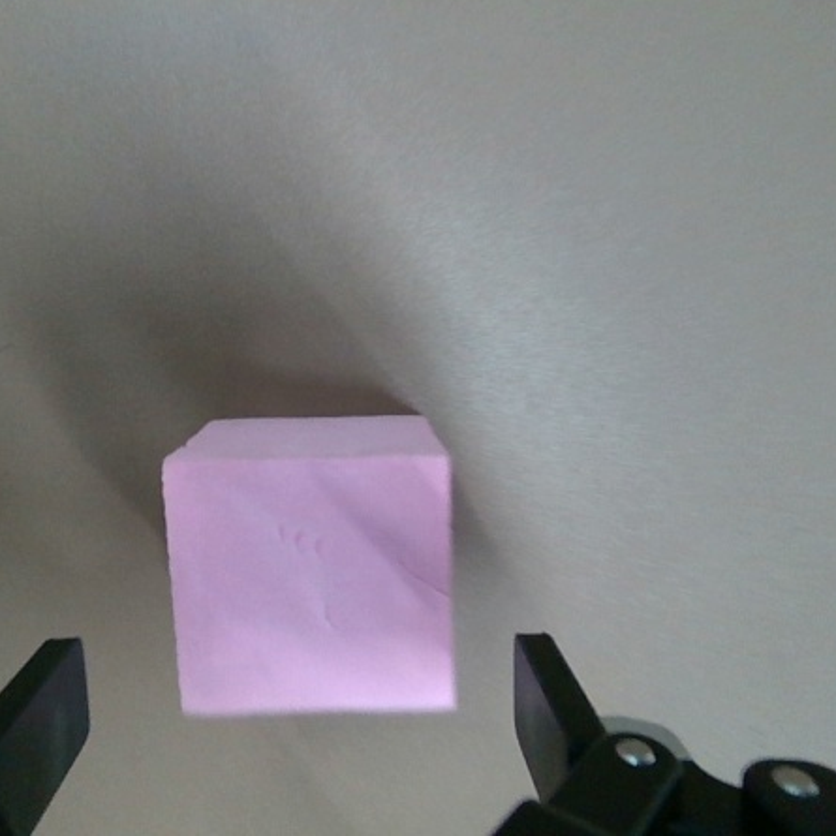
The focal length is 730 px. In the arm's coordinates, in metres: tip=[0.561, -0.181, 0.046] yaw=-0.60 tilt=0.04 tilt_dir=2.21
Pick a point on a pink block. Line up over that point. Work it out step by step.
Pink block: pixel (305, 525)
Going straight down, the gripper lands at: (302, 652)
Offset right in the picture ~ 0.002 m
Offset up in the picture ~ 0.032 m
Picture right, in the arm's axes = (cos(yaw), sin(yaw)) = (cos(-0.60), sin(-0.60)) = (0.825, -0.565)
Picture up, in the arm's axes = (-sin(yaw), cos(yaw)) = (0.565, 0.825)
Move = offset right * picture right + offset up * picture up = 0.002 * (0.825, -0.565) + 0.032 * (0.565, 0.825) = (0.020, 0.025) m
Goal = tip + move = (0.561, -0.181) + (0.020, 0.025) = (0.581, -0.156) m
Length of the move = sqrt(0.020**2 + 0.025**2) = 0.032 m
Lined up to begin with (within 0.02 m)? 0.032 >= 0.02, so no
